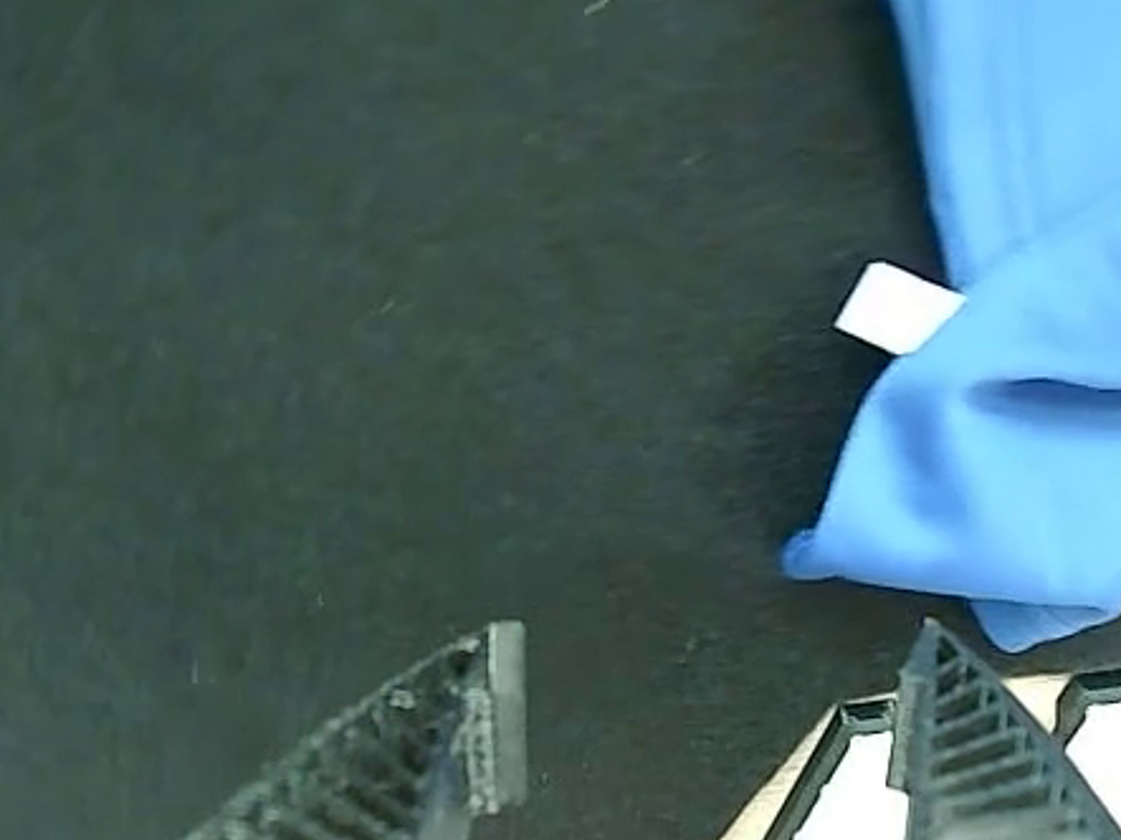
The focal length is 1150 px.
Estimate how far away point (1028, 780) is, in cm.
10.2
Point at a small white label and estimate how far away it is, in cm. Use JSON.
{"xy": [876, 304], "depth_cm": 23.3}
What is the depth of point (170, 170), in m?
0.229
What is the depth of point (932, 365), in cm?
22.9
